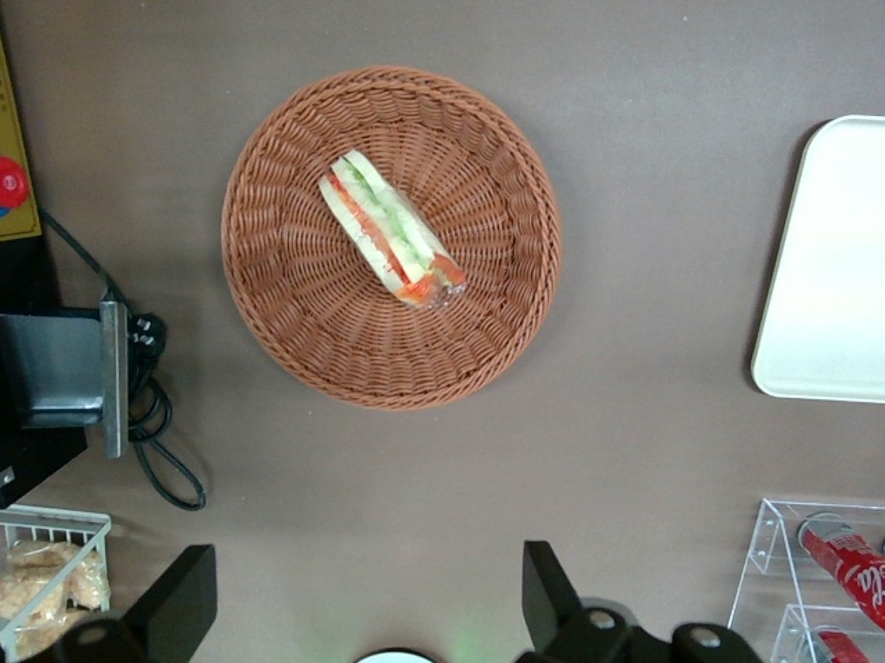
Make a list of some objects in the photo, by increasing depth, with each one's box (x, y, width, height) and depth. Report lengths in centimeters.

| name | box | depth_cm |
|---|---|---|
| wrapped sandwich | [319, 151, 147, 157] | 40.8 |
| brown wicker basket | [223, 68, 337, 342] | 51.6 |
| white tray | [752, 116, 133, 286] | 52.5 |
| red soda can | [798, 512, 87, 116] | 52.6 |
| plastic-wrapped bread | [8, 540, 103, 69] | 59.3 |
| white plastic basket | [0, 506, 112, 156] | 60.0 |

